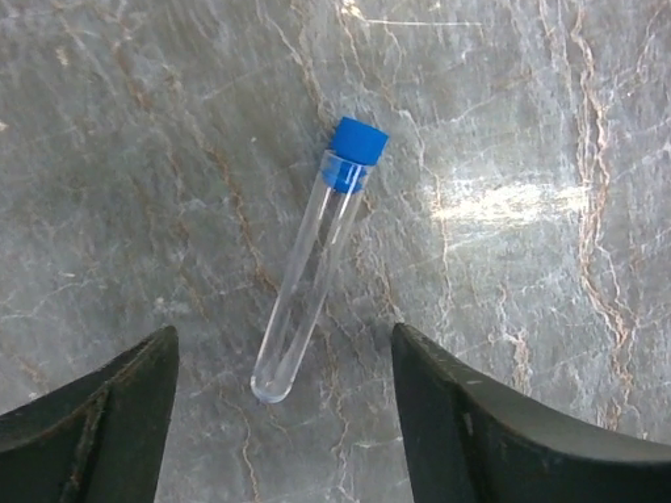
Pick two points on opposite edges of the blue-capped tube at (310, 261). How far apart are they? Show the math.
True span ≈ 1.3 cm
Edge pixels: (290, 254), (333, 270)
Span in the image = √((333 − 290)² + (270 − 254)²) = 46 px
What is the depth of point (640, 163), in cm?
13.3
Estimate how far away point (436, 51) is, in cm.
12.6
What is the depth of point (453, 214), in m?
0.140
